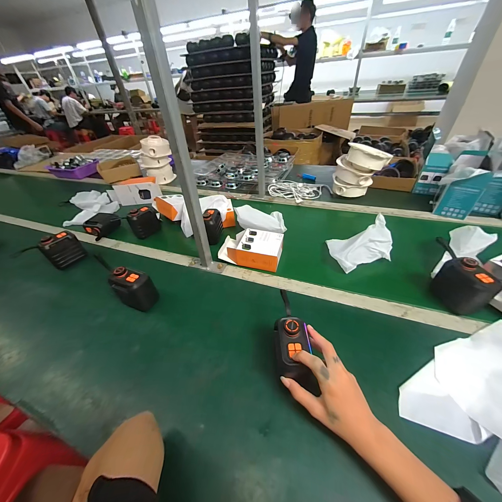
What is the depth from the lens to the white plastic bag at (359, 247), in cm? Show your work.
Edge pixels: (334, 259), (389, 230)
True size across the view ~ 17.0 cm
Size in the image = sqrt((389 - 334)**2 + (259 - 230)**2) = 62 px
Focal length ~ 210 px
Distance from the camera = focal length * true size / size in the image = 210 * 17.0 / 62 = 57.6 cm
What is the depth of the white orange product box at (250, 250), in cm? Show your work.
Edge pixels: (223, 243), (281, 254)
True size across the view ~ 16.9 cm
Size in the image = sqrt((281 - 223)**2 + (254 - 243)**2) = 59 px
Distance from the camera = focal length * true size / size in the image = 210 * 16.9 / 59 = 60.2 cm
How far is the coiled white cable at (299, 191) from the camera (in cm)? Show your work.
Edge pixels: (268, 186), (332, 193)
True size across the view ~ 27.7 cm
Size in the image = sqrt((332 - 268)**2 + (193 - 186)**2) = 64 px
Distance from the camera = focal length * true size / size in the image = 210 * 27.7 / 64 = 90.9 cm
